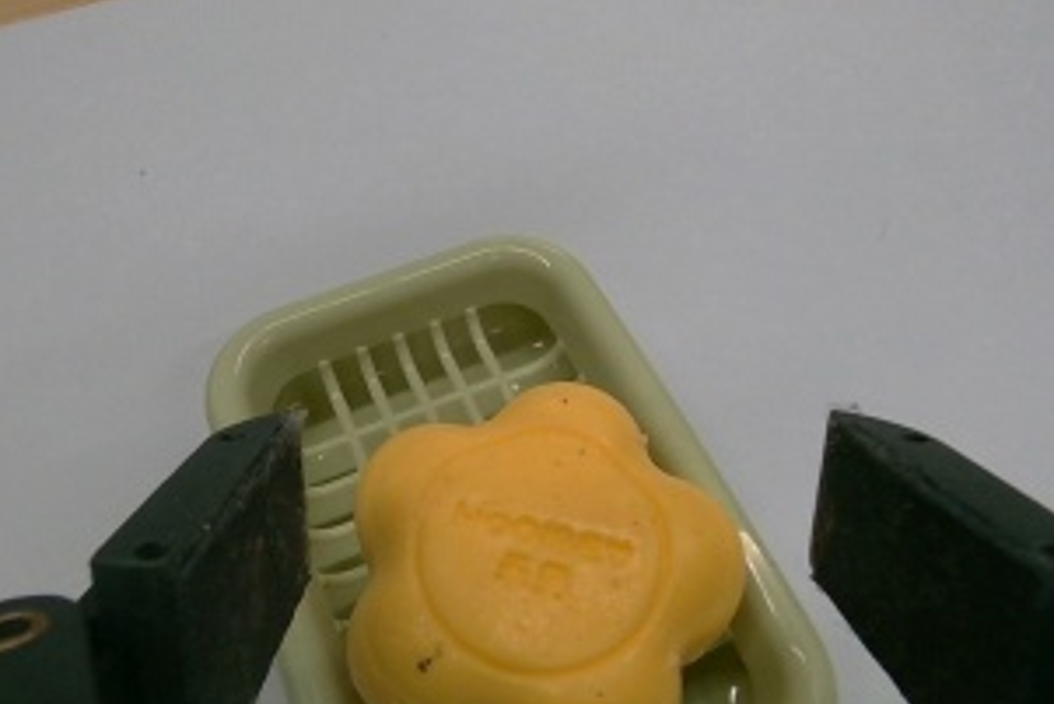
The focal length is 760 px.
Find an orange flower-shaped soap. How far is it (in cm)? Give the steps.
Location: (555, 586)
Endpoints: (357, 519), (718, 633)
Apparent span = sqrt((718 - 357)**2 + (633 - 519)**2) = 379 px
Real span ~ 6.0 cm
Distance = focal length * real span / apparent span = 760 * 6.0 / 379 = 12.0 cm
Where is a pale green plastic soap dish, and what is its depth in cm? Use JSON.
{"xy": [404, 352], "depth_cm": 17.0}
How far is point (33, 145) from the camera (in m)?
0.23
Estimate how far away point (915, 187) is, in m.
0.22
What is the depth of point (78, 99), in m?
0.24
